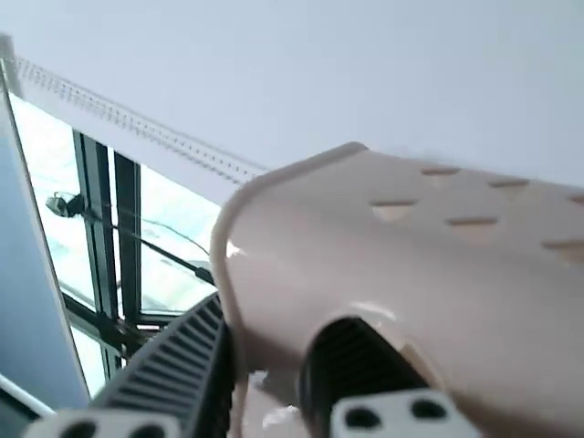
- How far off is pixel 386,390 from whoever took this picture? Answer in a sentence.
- From the viewpoint of this photo, pixel 386,390 is 10.6 cm away.
